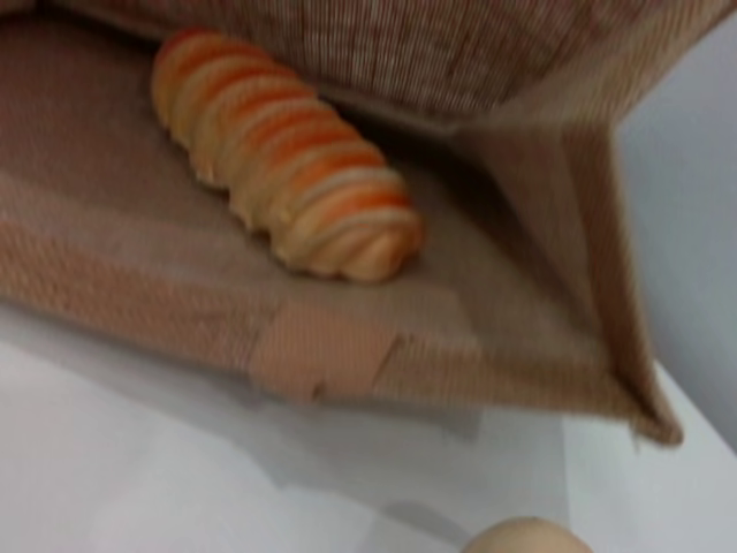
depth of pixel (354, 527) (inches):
8.1
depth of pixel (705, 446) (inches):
11.3
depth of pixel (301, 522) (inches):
7.9
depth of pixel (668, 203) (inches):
14.7
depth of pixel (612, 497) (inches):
9.8
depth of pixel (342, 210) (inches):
8.9
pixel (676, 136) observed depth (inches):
14.4
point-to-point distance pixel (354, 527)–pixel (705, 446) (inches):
6.4
